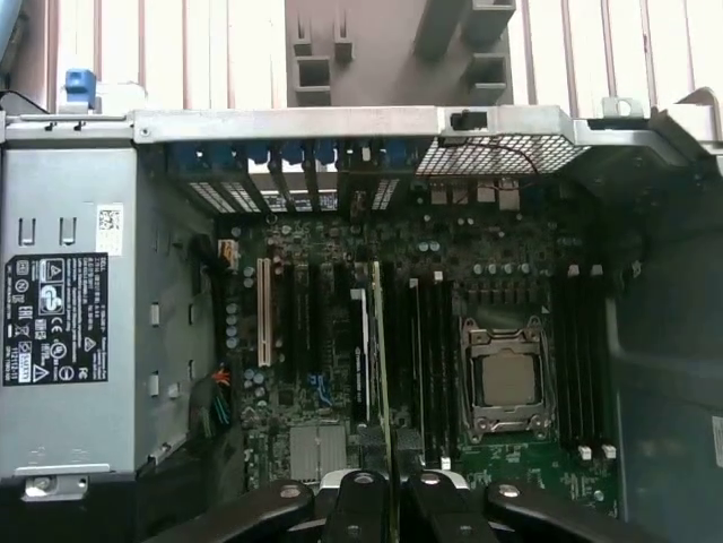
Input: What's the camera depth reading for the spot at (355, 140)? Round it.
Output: ~10 inches
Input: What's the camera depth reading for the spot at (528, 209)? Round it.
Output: ~15 inches
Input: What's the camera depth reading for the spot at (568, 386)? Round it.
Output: ~15 inches
